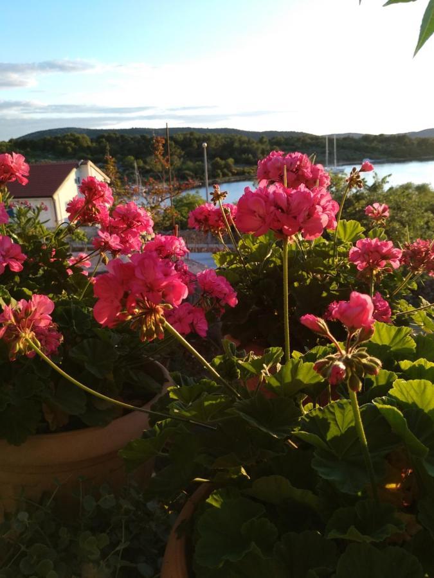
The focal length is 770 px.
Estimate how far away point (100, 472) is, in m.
0.772
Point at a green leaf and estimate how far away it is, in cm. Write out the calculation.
Pixel: (346, 443)
Opposite edges: (308, 412), (382, 472)
Size in the image = √((382 - 308)² + (472 - 412)²) = 95 px
Real size ≈ 8.8 cm
Depth = focal length · real size / size in the image = 770 · 8.8 / 95 = 71.3 cm
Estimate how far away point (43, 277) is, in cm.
80.2
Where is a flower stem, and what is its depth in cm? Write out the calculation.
Pixel: (107, 397)
Opposite edges: (26, 341), (215, 428)
Size in the image = √((215 - 26)² + (428 - 341)²) = 208 px
Real size ≈ 19.6 cm
Depth = focal length · real size / size in the image = 770 · 19.6 / 208 = 72.6 cm
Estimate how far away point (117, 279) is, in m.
0.710
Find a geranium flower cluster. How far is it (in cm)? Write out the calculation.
Pixel: (287, 210)
Opposite edges: (236, 210), (337, 210)
Size in the image = 337 - 236 = 101 px
Real size ≈ 9.4 cm
Depth = focal length · real size / size in the image = 770 · 9.4 / 101 = 71.7 cm
